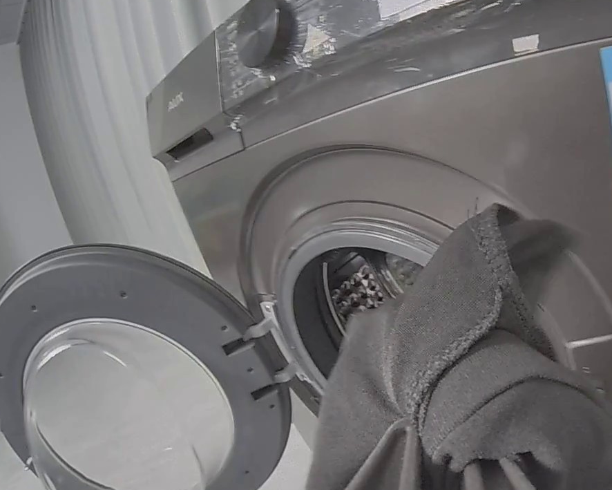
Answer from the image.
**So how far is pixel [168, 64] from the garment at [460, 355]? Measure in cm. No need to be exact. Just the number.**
155

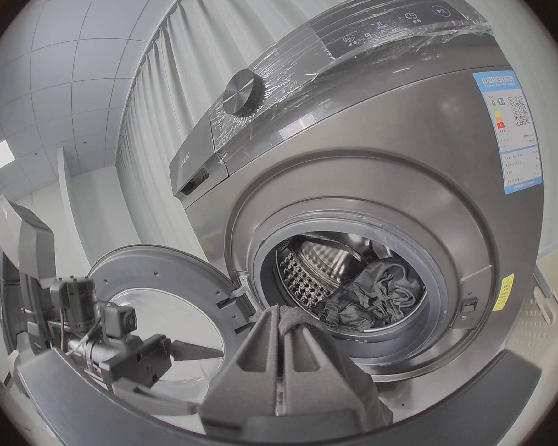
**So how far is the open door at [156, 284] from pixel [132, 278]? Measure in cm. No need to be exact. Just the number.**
5

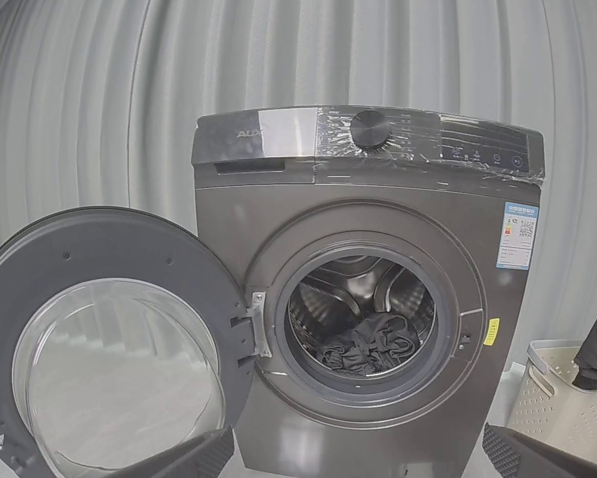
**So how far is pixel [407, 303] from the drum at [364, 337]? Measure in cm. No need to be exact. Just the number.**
17

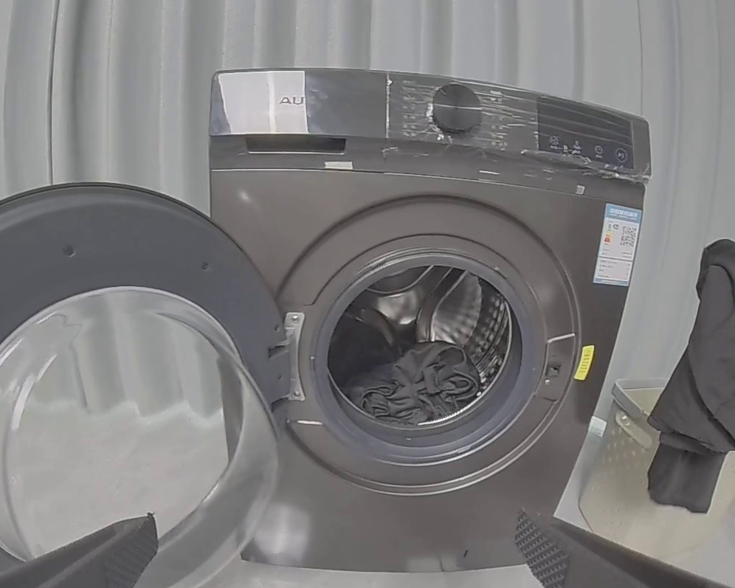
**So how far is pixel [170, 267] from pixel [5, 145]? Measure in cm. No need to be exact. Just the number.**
109

